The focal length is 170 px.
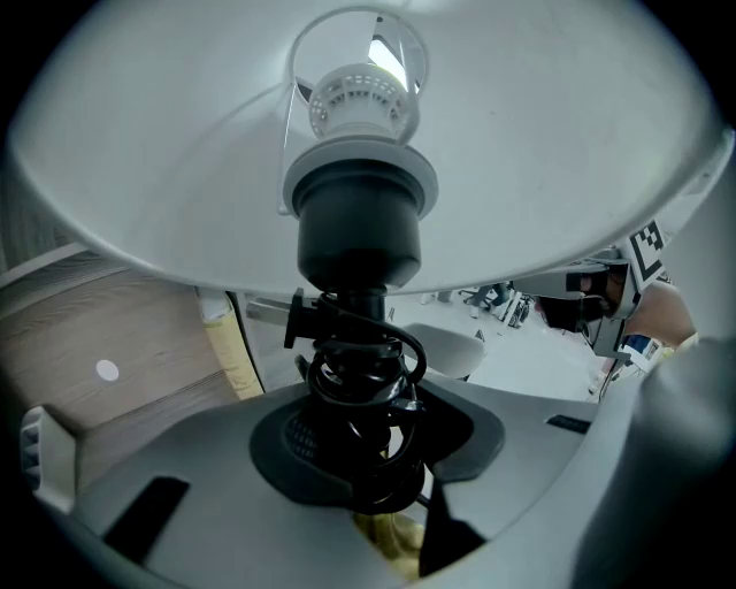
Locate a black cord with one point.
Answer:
(421, 358)

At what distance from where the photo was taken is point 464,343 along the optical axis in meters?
0.592

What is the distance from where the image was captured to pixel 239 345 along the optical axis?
0.233 m
